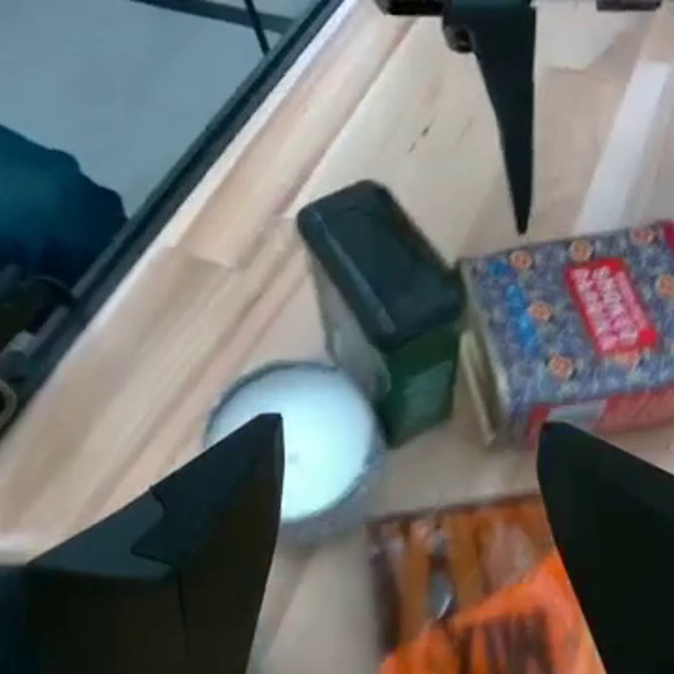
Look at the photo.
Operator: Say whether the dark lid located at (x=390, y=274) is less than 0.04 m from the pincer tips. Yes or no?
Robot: No.
